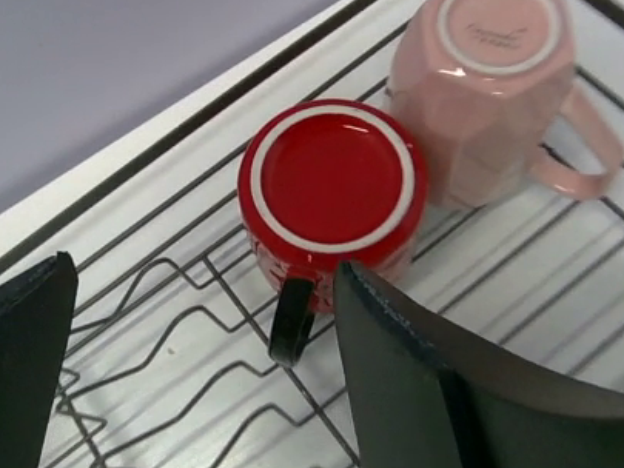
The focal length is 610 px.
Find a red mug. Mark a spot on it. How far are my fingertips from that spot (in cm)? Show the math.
Where the fingertips would meet: pixel (201, 271), depth ≈ 14.9 cm
Red mug: pixel (332, 173), depth ≈ 26.4 cm
Forward = object depth - fingertip depth = 26.4 - 14.9 = 11.5 cm
Right of the fingertips ≈ 5.2 cm
Down from the fingertips ≈ -2.9 cm
Total distance = √(forward² + right² + down²) = √(11.5² + 5.2² + (-2.9)²) = 12.9 cm
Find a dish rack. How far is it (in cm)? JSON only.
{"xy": [191, 450], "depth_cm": 33.3}
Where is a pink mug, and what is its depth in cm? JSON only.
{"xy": [483, 73], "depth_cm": 23.9}
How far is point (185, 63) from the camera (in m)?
0.399
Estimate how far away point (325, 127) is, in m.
0.273
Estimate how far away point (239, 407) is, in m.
0.337
